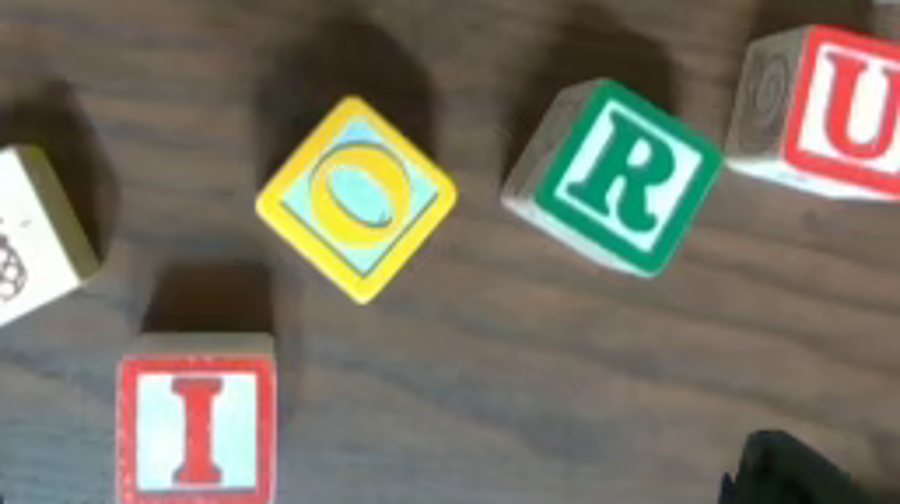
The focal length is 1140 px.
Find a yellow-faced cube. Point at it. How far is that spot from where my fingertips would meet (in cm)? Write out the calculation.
Where the fingertips would meet: pixel (344, 498), depth ≈ 9.5 cm
Yellow-faced cube: pixel (358, 197), depth ≈ 22.0 cm
Ahead = object depth - fingertip depth = 22.0 - 9.5 = 12.5 cm
Right of the fingertips ≈ 0.2 cm
Down from the fingertips ≈ -1.4 cm
Distance = √(ahead² + right² + down²) = √(12.5² + 0.2² + (-1.4)²) = 12.6 cm
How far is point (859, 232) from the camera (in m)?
0.258
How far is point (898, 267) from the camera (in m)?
0.258
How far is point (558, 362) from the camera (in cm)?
25.1
